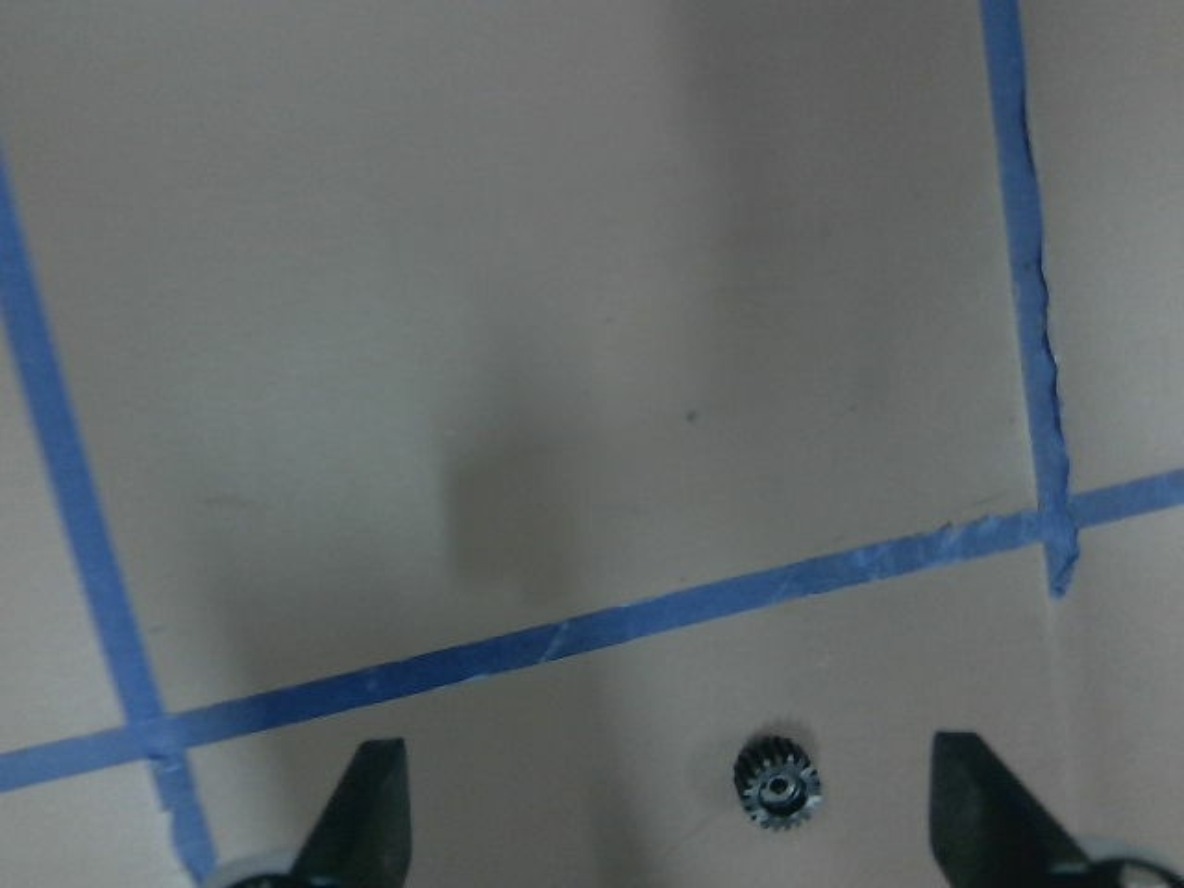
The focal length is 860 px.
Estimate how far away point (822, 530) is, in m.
0.196
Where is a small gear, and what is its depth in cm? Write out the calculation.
Location: (779, 785)
Opposite edges: (741, 795), (815, 767)
Apparent span = √((815 − 741)² + (795 − 767)²) = 79 px
Physical span ≈ 1.9 cm
Depth = focal length × physical span ÷ apparent span = 860 × 1.9 ÷ 79 = 20.7 cm
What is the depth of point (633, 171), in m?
0.180
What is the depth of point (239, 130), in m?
0.172
